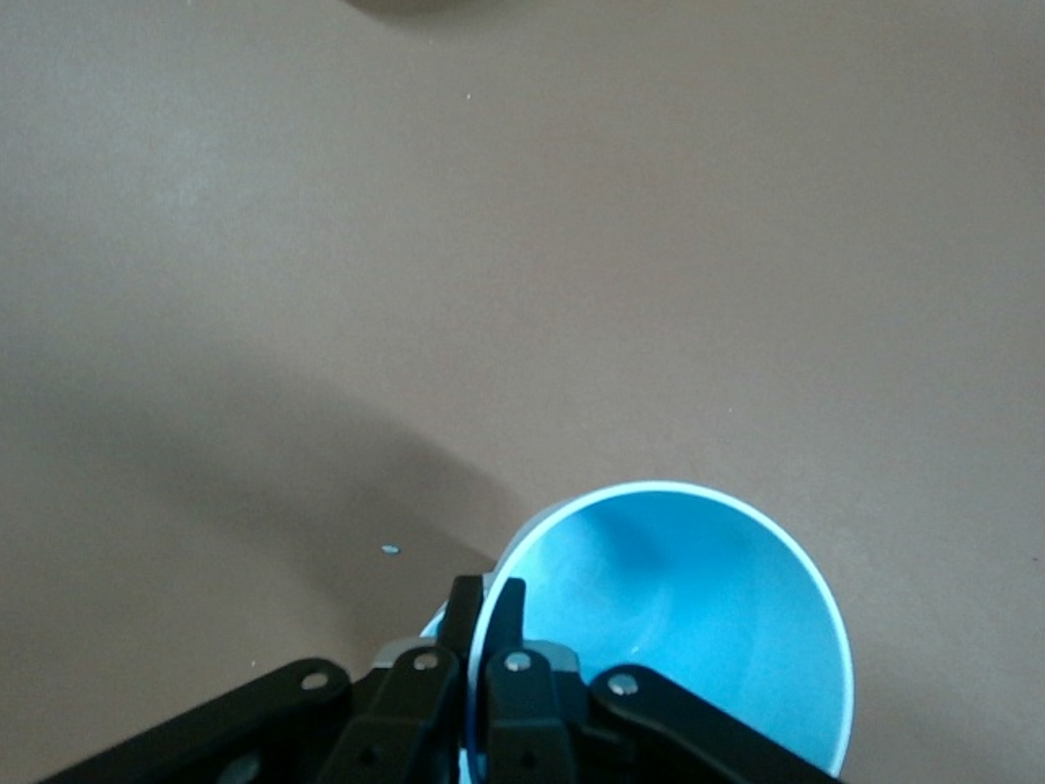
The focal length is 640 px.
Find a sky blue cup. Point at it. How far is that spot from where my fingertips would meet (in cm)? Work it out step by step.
Where the fingertips would meet: at (487, 638), depth ≈ 16.4 cm
Sky blue cup: at (673, 579), depth ≈ 18.9 cm
Ahead = object depth - fingertip depth = 18.9 - 16.4 = 2.5 cm
Right of the fingertips ≈ 5.4 cm
Down from the fingertips ≈ -0.8 cm
Distance = sqrt(ahead^2 + right^2 + down^2) = sqrt(2.5^2 + 5.4^2 + (-0.8)^2) = 6.0 cm
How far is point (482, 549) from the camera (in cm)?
29.8
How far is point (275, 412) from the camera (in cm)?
29.5
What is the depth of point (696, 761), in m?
0.09
